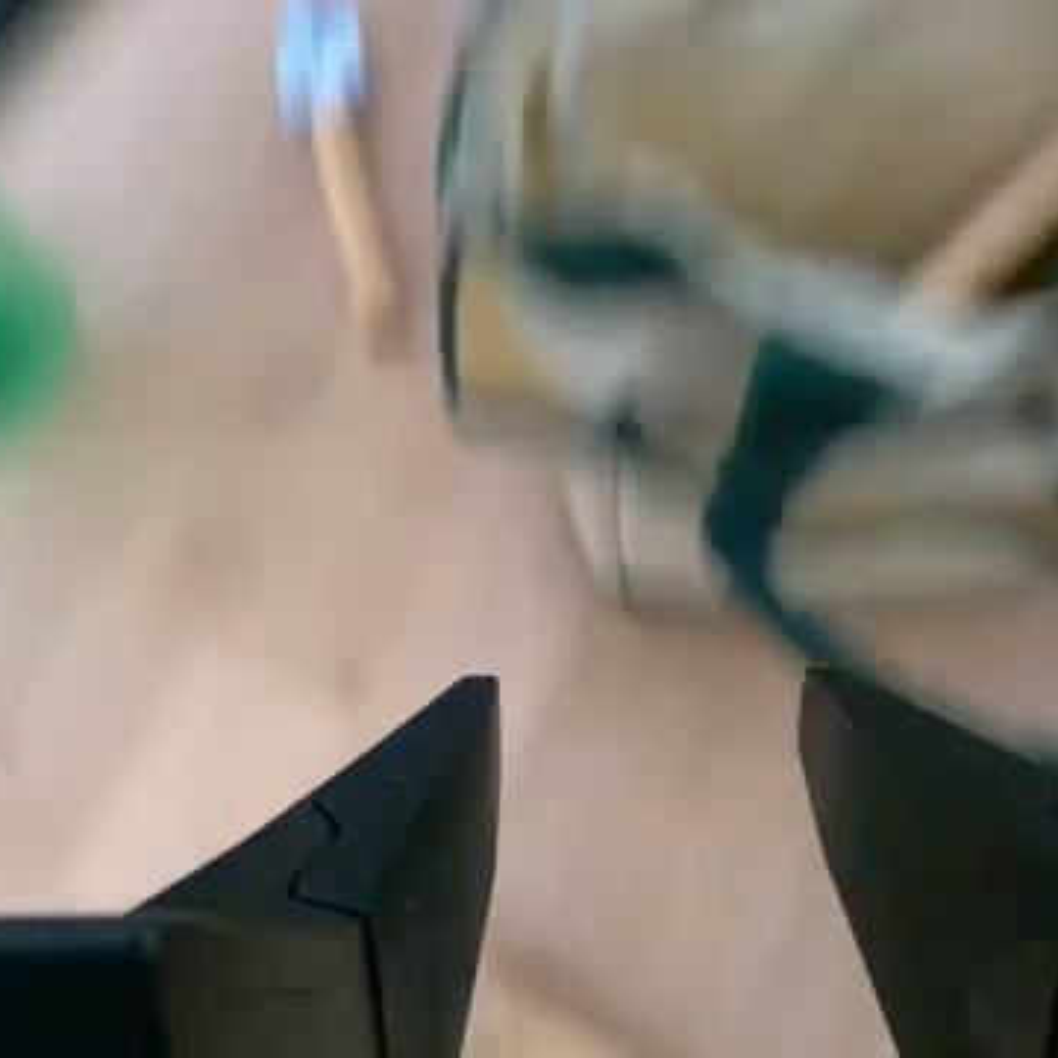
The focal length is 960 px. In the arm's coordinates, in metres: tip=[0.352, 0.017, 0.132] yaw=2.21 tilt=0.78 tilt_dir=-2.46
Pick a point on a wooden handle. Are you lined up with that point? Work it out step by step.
Wooden handle: pixel (333, 142)
Spot straight below the gripper: (619, 852)
Error right in the picture ≈ -0.092 m
Error up in the picture ≈ 0.229 m
Picture right, in the arm's axes = (cos(yaw), sin(yaw)) = (cos(2.21), sin(2.21)) = (-0.597, 0.803)
Picture up, in the arm's axes = (-sin(yaw), cos(yaw)) = (-0.803, -0.597)
Move = error right × picture right + error up × picture up = -0.092 × (-0.597, 0.803) + 0.229 × (-0.803, -0.597) = (-0.129, -0.211) m
Goal = tip + move = (0.352, 0.017) + (-0.129, -0.211) = (0.223, -0.194) m
Length of the move = √((-0.129)² + (-0.211)²) = 0.247 m
Lined up (within 0.02 m)? 0.247 ≥ 0.02, so no
